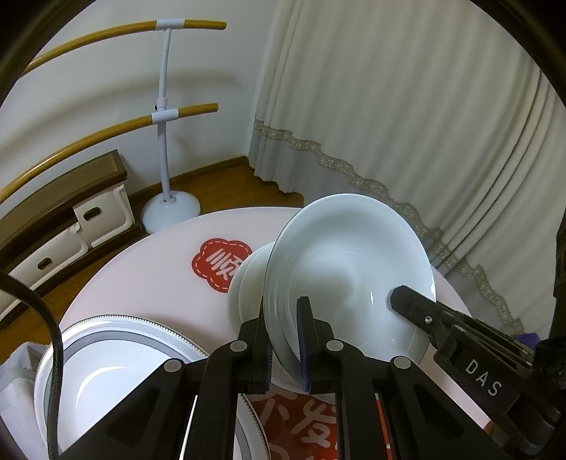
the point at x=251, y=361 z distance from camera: 7.0 cm
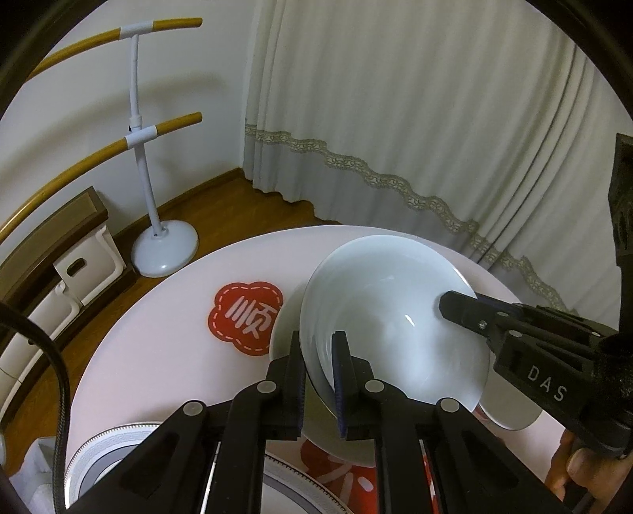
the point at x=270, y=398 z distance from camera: 6.8 cm
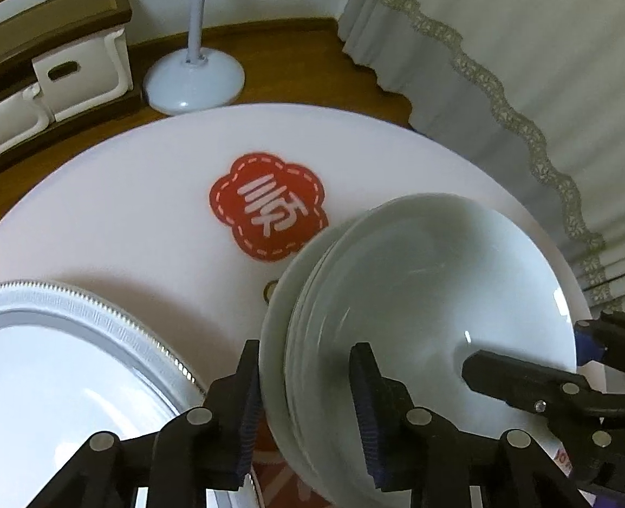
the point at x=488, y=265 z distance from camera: 15.6 cm
